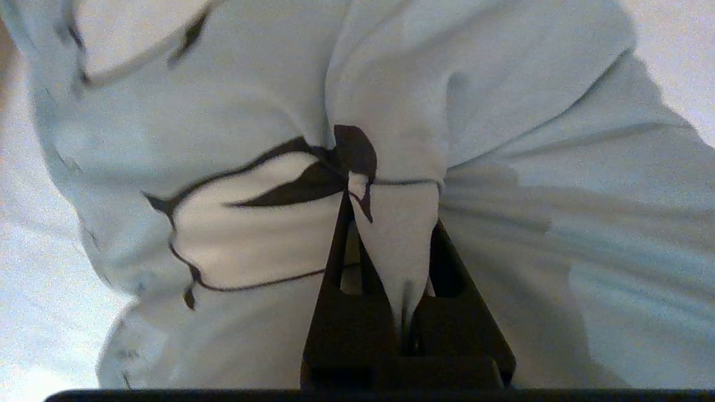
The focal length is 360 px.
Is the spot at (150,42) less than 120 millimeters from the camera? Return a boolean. false
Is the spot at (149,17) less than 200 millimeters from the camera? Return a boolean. false
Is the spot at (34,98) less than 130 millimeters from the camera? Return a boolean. false
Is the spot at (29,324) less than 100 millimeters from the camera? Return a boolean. false
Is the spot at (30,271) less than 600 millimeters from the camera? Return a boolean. true
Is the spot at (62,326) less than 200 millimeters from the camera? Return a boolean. false
